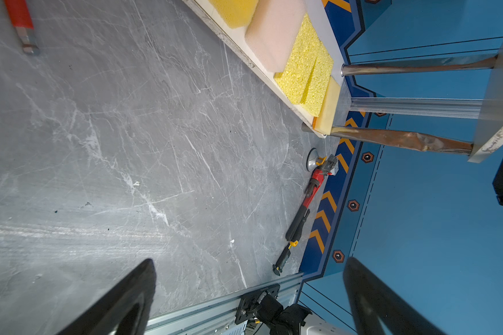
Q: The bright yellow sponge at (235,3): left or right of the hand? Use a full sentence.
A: From the hand's current position, the bright yellow sponge at (235,3) is to the left.
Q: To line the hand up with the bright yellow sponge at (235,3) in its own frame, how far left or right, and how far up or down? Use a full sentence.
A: The sideways and vertical offset from the gripper's axis to the bright yellow sponge at (235,3) is 13 mm to the left and 136 mm up.
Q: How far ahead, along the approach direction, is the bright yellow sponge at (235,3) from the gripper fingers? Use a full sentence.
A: Along the tool axis, the bright yellow sponge at (235,3) sits beyond the tool tip by 201 mm.
